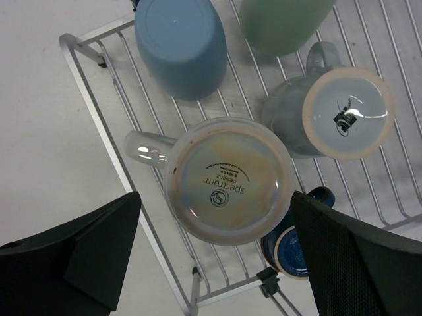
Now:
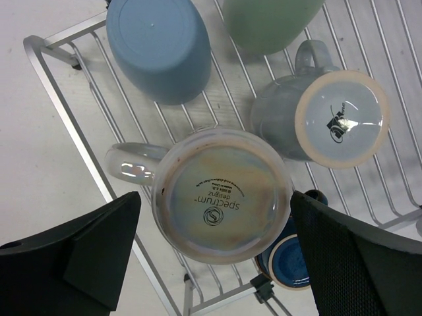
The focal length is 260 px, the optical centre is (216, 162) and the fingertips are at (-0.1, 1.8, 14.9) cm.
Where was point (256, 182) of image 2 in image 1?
[260, 168]
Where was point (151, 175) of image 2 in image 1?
[165, 158]
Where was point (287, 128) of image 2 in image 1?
[296, 123]
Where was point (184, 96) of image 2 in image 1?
[199, 91]
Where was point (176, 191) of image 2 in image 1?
[186, 171]
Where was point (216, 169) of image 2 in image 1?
[224, 153]
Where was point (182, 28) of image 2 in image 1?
[201, 25]
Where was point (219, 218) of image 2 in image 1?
[224, 201]
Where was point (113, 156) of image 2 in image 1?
[131, 139]
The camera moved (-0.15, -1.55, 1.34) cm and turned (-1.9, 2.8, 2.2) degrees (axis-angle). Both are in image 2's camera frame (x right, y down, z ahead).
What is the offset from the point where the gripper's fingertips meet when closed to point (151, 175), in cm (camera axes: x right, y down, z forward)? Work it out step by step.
Match in image 1: (165, 158)
Lens distortion: small
With the camera's turn undone = (165, 158) rotated by (1.9, -2.8, -2.2) degrees = (151, 152)
Parallax in y = 152 − 175 = -23 px
Pixels from centre = 152 − 162 = -10 px
Depth = (focal length × move down − pixels from centre × move ahead) ÷ parallax = (260 × (-1.55) − (-10) × 1.34) ÷ (-23) = (-403 − (-13.4)) ÷ (-23) = -389.6 ÷ (-23) = 16.9 cm
Right of the camera = (x − centre x) × depth ÷ focal length = (151 − 216) × 16.9 ÷ 260 = -4.2 cm
Down from the camera = (y − centre y) × depth ÷ focal length = (175 − 162) × 16.9 ÷ 260 = 0.8 cm
Offset = (right, down, depth) − fingertips = (-4.2, 0.8, 16.9) − (-0.1, 1.8, 14.9) = (-4.1, -1.0, 2.0) cm
If I closed now, would that point be between the fingertips? no
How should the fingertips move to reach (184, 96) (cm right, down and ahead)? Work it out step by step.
Match in image 1: (199, 91)
Lens distortion: small
With the camera's turn undone = (199, 91) rotated by (1.9, -2.8, -2.2) degrees = (183, 82)
Parallax in y = 82 − 96 = -14 px
Pixels from centre = 82 − 162 = -80 px
Depth = (focal length × move down − pixels from centre × move ahead) ÷ parallax = (260 × (-1.55) − (-80) × 1.34) ÷ (-14) = (-403 − (-107.2)) ÷ (-14) = -295.8 ÷ (-14) = 21.1 cm
Right of the camera = (x − centre x) × depth ÷ focal length = (184 − 216) × 21.1 ÷ 260 = -2.6 cm
Down from the camera = (y − centre y) × depth ÷ focal length = (96 − 162) × 21.1 ÷ 260 = -5.4 cm
Offset = (right, down, depth) − fingertips = (-2.6, -5.4, 21.1) − (-0.1, 1.8, 14.9) = (-2.5, -7.2, 6.2) cm
If I closed now, would that point be between the fingertips? no
